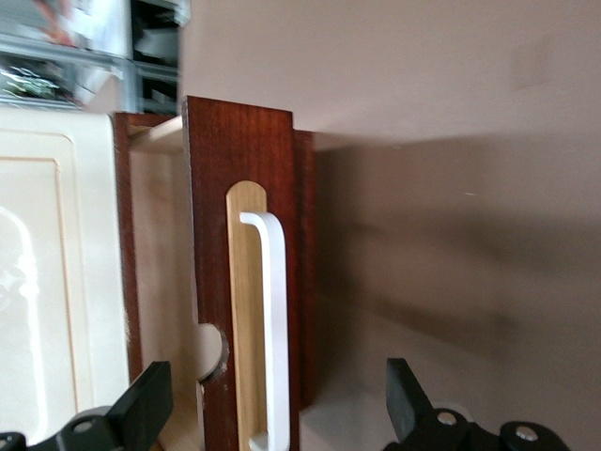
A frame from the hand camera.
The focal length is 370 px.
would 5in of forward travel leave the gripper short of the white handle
No

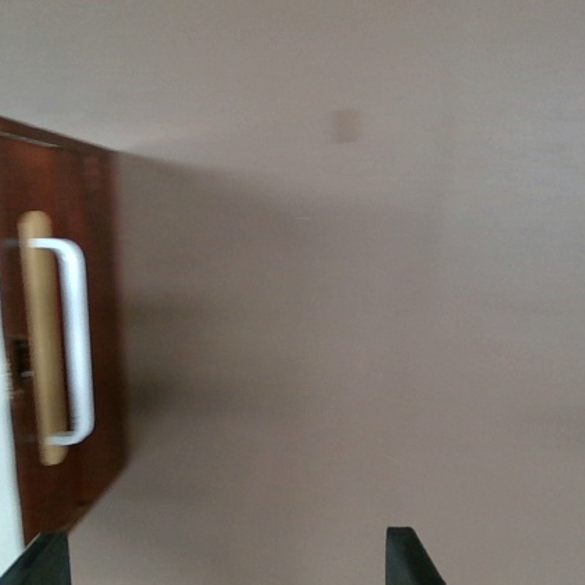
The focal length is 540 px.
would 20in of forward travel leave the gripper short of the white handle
No

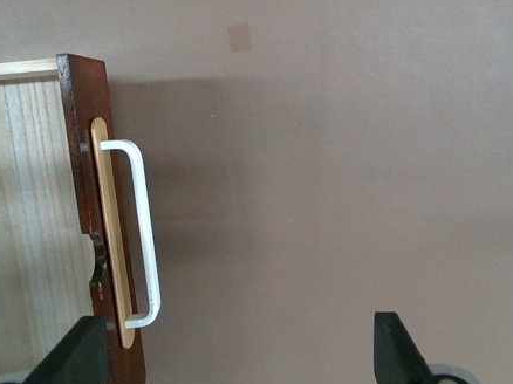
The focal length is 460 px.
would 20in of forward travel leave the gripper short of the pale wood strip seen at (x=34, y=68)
No

